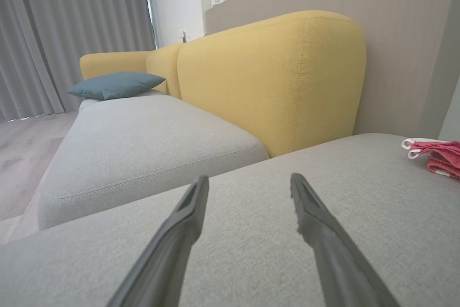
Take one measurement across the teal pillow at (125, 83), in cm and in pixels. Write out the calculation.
Physical size ~ 66.1 cm
Edge pixels: (68, 91), (165, 79)
Size in pixels = sqrt((165 - 68)**2 + (91 - 79)**2) = 98 px
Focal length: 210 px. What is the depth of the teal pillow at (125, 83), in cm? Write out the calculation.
Distance from the camera = focal length * physical size / size in pixels = 210 * 66.1 / 98 = 141.6 cm
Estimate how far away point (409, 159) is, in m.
0.389
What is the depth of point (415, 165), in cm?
36.2
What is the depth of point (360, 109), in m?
0.704
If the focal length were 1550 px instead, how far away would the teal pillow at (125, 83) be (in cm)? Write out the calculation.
Distance from the camera = focal length * physical size / size in pixels = 1550 * 66.1 / 98 = 1045.5 cm
